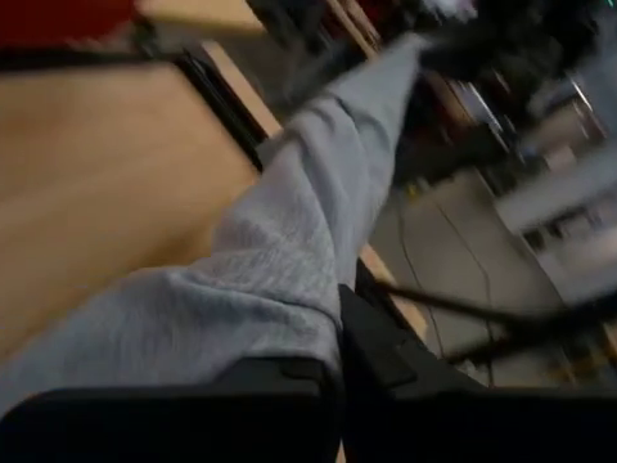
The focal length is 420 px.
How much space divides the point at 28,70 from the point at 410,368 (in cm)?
57.2

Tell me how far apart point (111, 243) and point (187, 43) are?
47.5cm

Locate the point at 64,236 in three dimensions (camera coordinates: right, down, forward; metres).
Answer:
(-0.244, 0.005, 0.406)

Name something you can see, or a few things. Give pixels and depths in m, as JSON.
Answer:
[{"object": "grey garment", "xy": [300, 327], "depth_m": 0.079}]

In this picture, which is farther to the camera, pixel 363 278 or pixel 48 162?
pixel 363 278

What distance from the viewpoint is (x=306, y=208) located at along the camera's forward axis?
0.374 feet

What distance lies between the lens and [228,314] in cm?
8.2

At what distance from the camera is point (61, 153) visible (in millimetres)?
451

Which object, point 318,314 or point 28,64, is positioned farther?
point 28,64

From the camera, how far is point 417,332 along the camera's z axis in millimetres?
839

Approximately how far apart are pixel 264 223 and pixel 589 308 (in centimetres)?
72.3

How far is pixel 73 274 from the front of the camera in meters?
0.393

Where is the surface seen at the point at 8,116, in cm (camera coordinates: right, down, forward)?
(-31.6, -12.1, 42.5)

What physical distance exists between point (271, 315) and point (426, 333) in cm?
86.5

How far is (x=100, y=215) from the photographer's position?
17.69 inches

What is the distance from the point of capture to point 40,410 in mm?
34

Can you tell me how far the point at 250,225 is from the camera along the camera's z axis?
4.18 inches

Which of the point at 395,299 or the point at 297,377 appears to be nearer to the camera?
the point at 297,377
